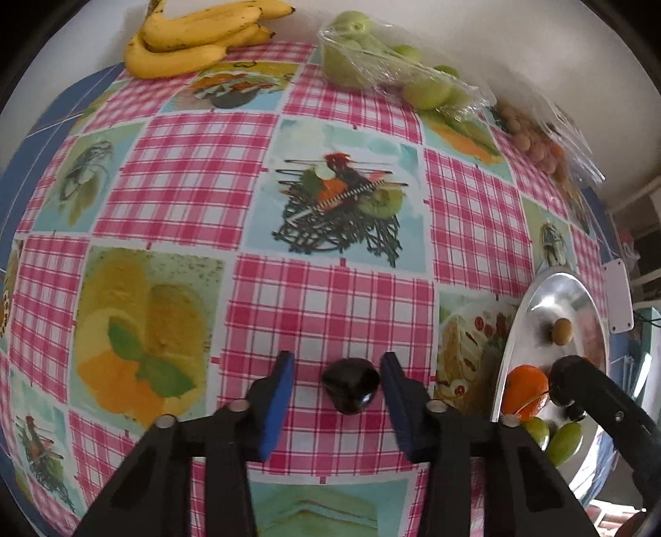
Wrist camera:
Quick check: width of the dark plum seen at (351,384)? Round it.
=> 3 centimeters
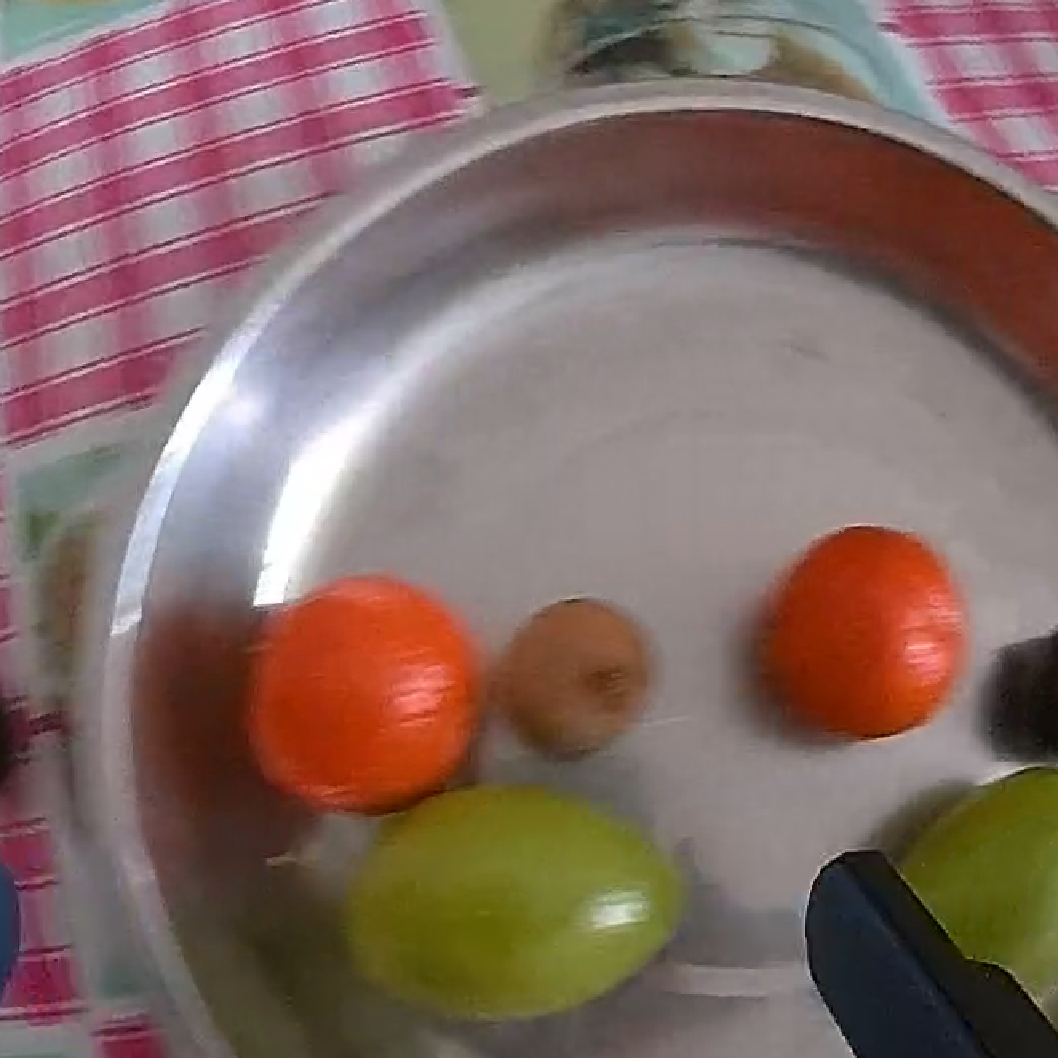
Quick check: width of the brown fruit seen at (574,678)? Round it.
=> 3 centimeters
